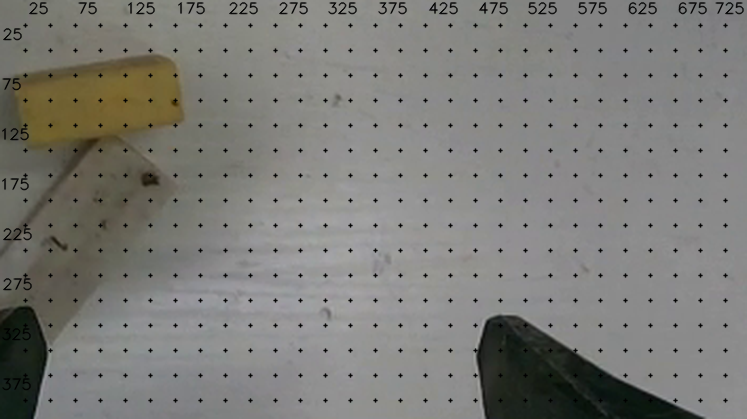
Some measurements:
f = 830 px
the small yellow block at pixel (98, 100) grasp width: 1.5 centimetres
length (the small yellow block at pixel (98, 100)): 3.3 centimetres
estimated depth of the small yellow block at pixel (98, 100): 16.5 centimetres
